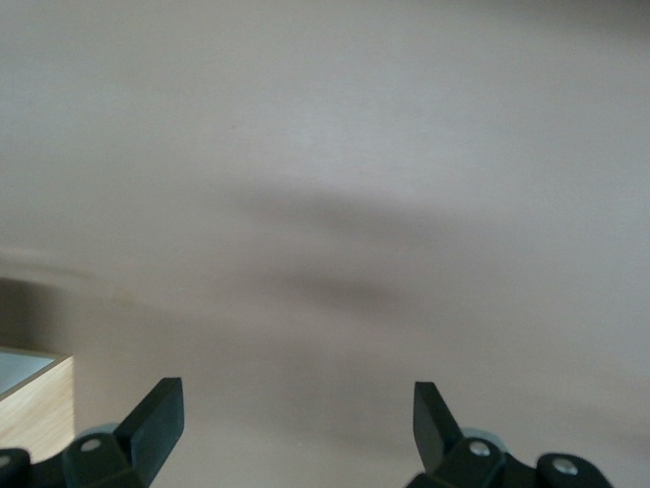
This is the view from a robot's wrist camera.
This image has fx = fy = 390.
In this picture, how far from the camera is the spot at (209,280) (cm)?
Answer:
48.8 cm
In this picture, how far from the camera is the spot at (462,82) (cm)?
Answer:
42.6 cm
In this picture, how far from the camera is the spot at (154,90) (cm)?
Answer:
44.9 cm
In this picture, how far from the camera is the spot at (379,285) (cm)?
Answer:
47.4 cm
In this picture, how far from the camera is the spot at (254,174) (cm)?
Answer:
46.0 cm
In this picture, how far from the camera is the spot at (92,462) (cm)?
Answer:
10.0 cm
